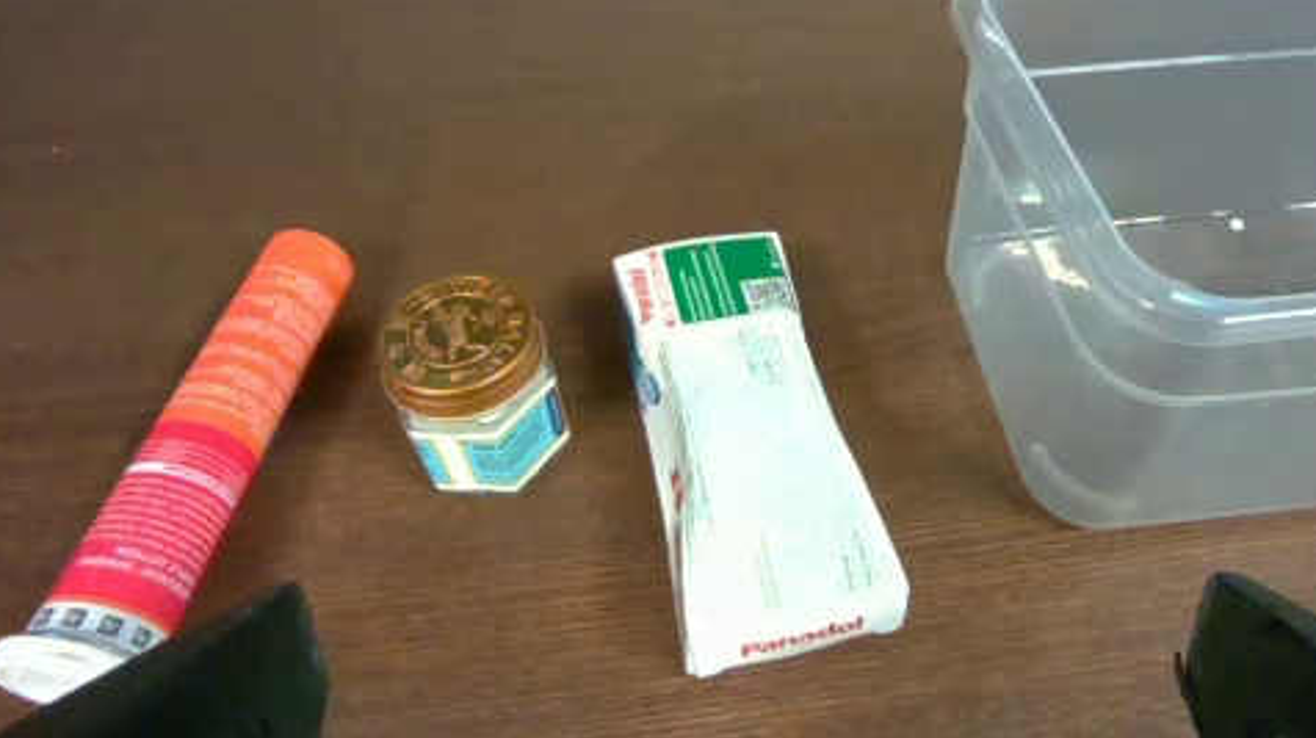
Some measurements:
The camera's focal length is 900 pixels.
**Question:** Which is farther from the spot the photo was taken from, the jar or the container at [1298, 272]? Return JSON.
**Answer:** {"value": "container"}

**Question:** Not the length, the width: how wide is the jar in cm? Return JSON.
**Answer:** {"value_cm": 3.8}

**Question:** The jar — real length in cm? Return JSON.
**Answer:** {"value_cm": 5.8}

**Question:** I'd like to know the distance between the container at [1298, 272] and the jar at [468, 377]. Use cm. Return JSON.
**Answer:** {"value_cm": 27.2}

